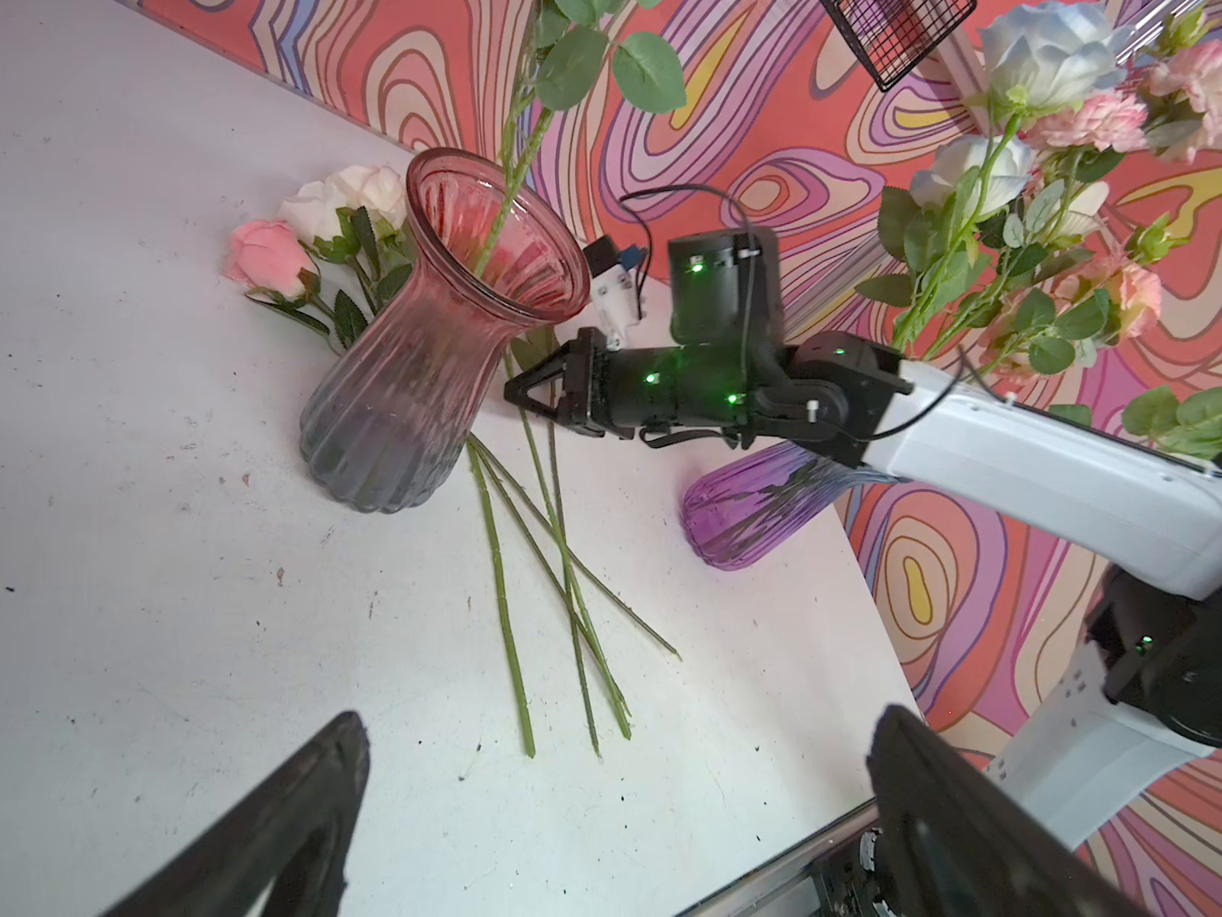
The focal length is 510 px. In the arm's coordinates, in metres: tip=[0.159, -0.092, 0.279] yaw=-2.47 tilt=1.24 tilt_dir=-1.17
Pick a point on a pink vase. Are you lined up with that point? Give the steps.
Pink vase: pixel (394, 403)
Spot straight below the gripper: (276, 841)
Error right in the image ≈ -0.030 m (measured in the arm's xy plane; from this camera angle, the point appears right of the landing spot)
Error up in the image ≈ 0.185 m
Image right, in the arm's axes = (cos(yaw), sin(yaw)) = (cos(-2.47), sin(-2.47)) = (-0.783, -0.622)
Image up, in the arm's axes = (-sin(yaw), cos(yaw)) = (0.622, -0.783)
Move = error right × image right + error up × image up = -0.030 × (-0.783, -0.622) + 0.185 × (0.622, -0.783) = (0.139, -0.126) m
Goal = tip + move = (0.159, -0.092) + (0.139, -0.126) = (0.298, -0.218) m
Length of the move = √(0.139² + (-0.126)²) = 0.188 m
Lined up (within 0.02 m)? 0.188 ≥ 0.02, so no
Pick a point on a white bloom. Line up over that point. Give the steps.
White bloom: pixel (1051, 46)
Spot straight below the gripper: (276, 841)
Error right in the image ≈ 0.198 m
Error up in the image ≈ 0.344 m
Image right, in the arm's axes = (cos(yaw), sin(yaw)) = (cos(-2.47), sin(-2.47)) = (-0.783, -0.622)
Image up, in the arm's axes = (-sin(yaw), cos(yaw)) = (0.622, -0.783)
Move = error right × image right + error up × image up = 0.198 × (-0.783, -0.622) + 0.344 × (0.622, -0.783) = (0.059, -0.393) m
Goal = tip + move = (0.159, -0.092) + (0.059, -0.393) = (0.218, -0.485) m
Length of the move = √(0.059² + (-0.393)²) = 0.397 m
Lined up before the move (within 0.02 m)? 0.397 ≥ 0.02, so no
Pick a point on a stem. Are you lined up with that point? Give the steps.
Stem: pixel (527, 730)
Spot straight below the gripper: (276, 841)
Error right in the image ≈ 0.136 m
Error up in the image ≈ 0.063 m
Image right, in the arm's axes = (cos(yaw), sin(yaw)) = (cos(-2.47), sin(-2.47)) = (-0.783, -0.622)
Image up, in the arm's axes = (-sin(yaw), cos(yaw)) = (0.622, -0.783)
Move = error right × image right + error up × image up = 0.136 × (-0.783, -0.622) + 0.063 × (0.622, -0.783) = (-0.067, -0.134) m
Goal = tip + move = (0.159, -0.092) + (-0.067, -0.134) = (0.092, -0.226) m
Length of the move = √((-0.067)² + (-0.134)²) = 0.150 m
Lined up (within 0.02 m)? 0.150 ≥ 0.02, so no
